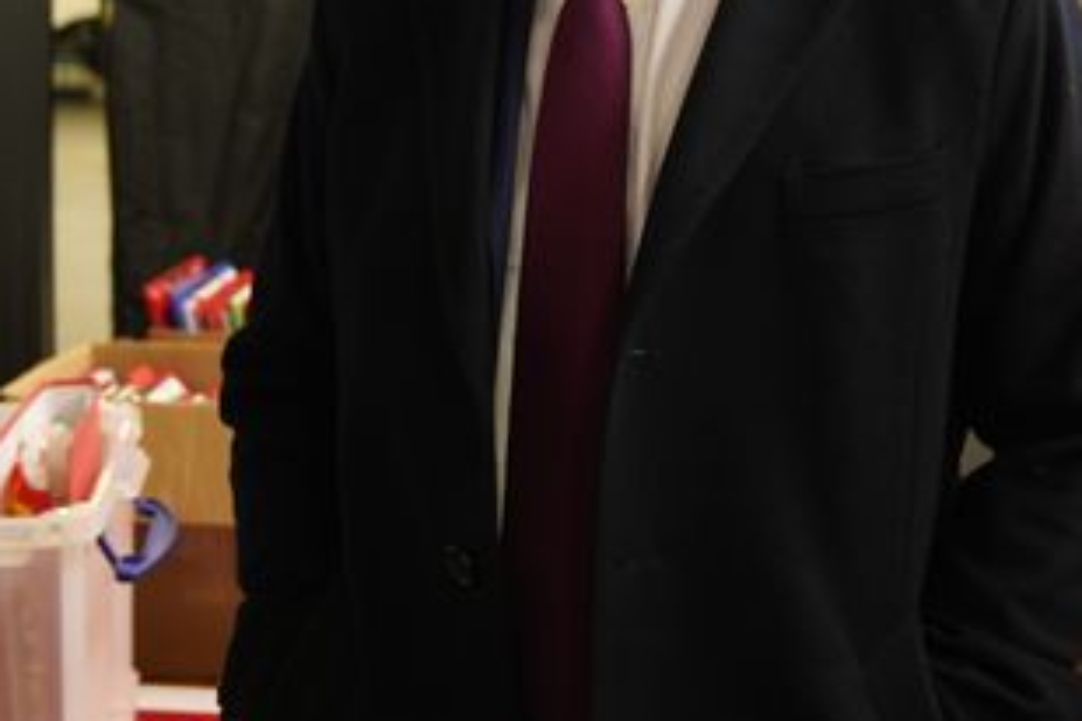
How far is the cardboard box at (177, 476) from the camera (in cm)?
195.1
